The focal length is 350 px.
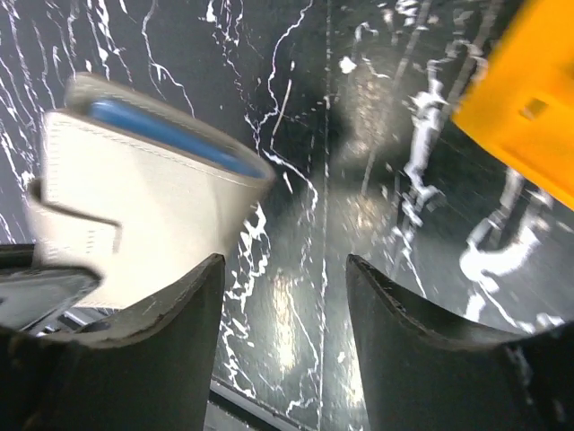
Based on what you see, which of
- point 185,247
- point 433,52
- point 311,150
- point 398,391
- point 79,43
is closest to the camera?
point 398,391

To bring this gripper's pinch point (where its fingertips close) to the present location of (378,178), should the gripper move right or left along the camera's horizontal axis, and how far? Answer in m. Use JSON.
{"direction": "right", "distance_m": 0.041}

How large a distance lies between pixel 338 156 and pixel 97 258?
0.116 m

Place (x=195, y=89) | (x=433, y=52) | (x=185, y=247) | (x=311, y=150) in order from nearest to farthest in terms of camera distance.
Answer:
(x=433, y=52) → (x=185, y=247) → (x=311, y=150) → (x=195, y=89)

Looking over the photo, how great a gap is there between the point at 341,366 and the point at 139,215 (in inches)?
6.13

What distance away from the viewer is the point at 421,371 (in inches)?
2.62

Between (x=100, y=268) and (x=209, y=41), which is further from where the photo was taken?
(x=209, y=41)

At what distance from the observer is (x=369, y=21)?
134 millimetres

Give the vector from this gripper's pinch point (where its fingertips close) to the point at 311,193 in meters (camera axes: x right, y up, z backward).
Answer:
(0.013, 0.033, -0.031)

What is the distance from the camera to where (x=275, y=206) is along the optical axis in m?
0.197

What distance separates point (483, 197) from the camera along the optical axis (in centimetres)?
13.7

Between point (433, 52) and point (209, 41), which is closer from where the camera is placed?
point (433, 52)

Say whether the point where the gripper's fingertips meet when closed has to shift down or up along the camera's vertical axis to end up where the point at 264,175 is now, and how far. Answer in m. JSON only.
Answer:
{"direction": "up", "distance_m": 0.036}

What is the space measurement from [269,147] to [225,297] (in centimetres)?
12.5

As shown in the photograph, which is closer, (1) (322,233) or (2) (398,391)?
(2) (398,391)

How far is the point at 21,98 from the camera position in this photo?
303 millimetres

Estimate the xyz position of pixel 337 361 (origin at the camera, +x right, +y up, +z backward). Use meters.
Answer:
(0.030, -0.089, -0.220)

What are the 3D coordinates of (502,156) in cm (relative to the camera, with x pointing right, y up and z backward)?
(6.0, 1.8, -9.9)

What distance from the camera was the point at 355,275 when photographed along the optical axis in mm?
131

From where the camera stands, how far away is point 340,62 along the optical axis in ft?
0.480

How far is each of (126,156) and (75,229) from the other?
0.042 m

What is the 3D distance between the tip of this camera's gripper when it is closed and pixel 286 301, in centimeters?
8.1

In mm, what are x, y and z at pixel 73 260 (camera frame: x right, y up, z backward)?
(-94, -18, -150)

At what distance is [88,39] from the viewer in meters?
0.226

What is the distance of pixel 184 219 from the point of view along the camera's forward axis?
5.45 inches

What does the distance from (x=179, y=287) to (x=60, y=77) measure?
0.242 meters

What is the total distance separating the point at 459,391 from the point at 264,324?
20.0 centimetres
